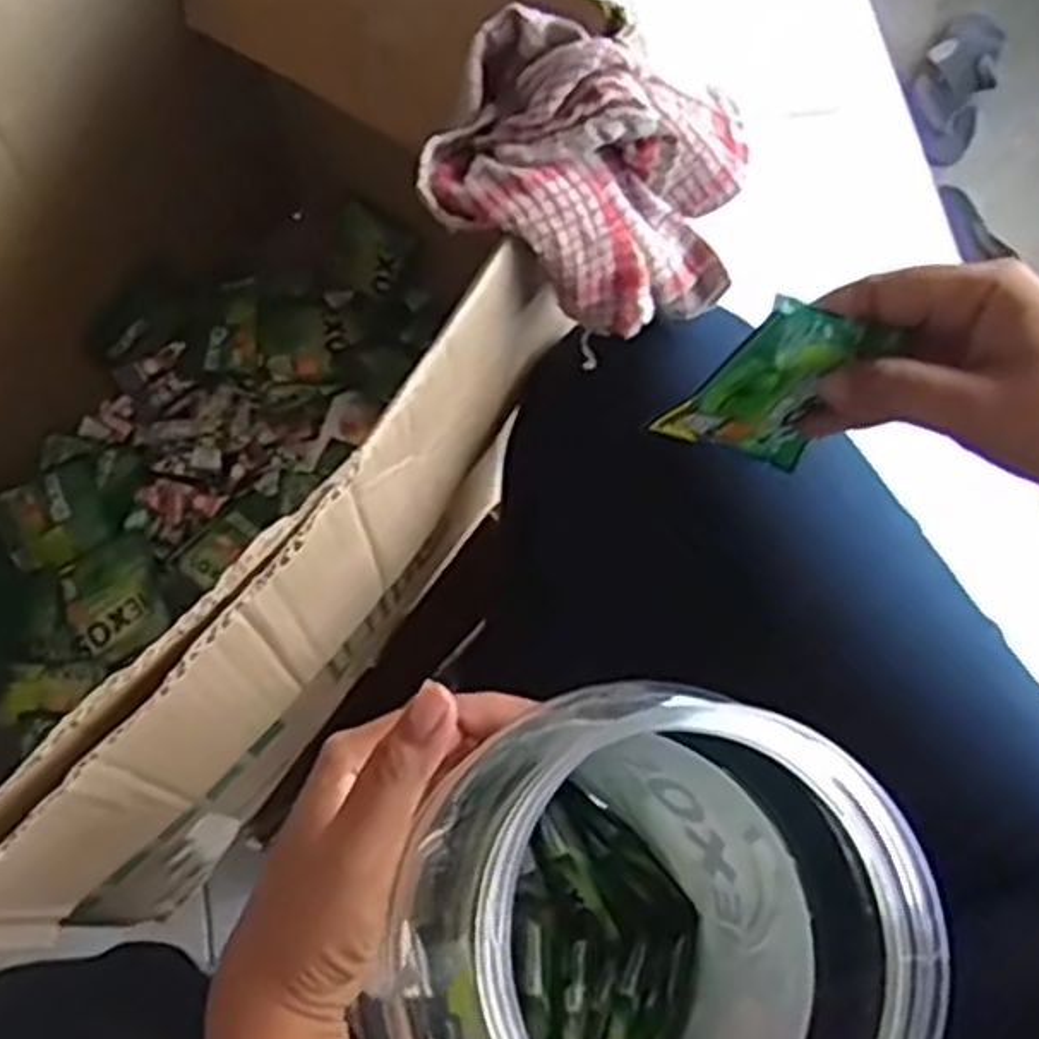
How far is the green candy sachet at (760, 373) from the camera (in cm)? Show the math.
Opposite edges: (649, 428), (903, 335)
True size ≈ 10.1 cm
Size in the image = √((903 - 649)² + (428 - 335)²) = 270 px
Focal length ≈ 1060 px
Distance = focal length · true size / size in the image = 1060 · 10.1 / 270 = 39.7 cm
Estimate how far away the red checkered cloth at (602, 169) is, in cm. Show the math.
Opposite edges: (437, 132), (724, 293)
True size ≈ 14.1 cm
Size in the image = √((724 - 437)² + (293 - 132)²) = 329 px
Distance = focal length · true size / size in the image = 1060 · 14.1 / 329 = 45.4 cm
